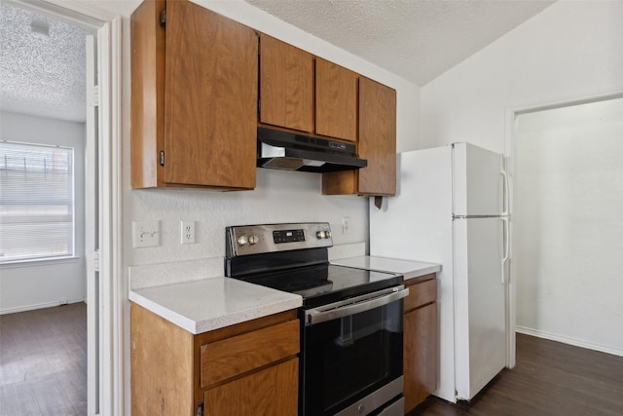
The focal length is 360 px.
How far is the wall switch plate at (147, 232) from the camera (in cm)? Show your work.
Edges: (132, 234), (160, 234)
True size ≈ 12.7 cm
Apparent size = 160 - 132 = 28 px
Distance = focal length * true size / apparent size = 360 * 12.7 / 28 = 163.3 cm
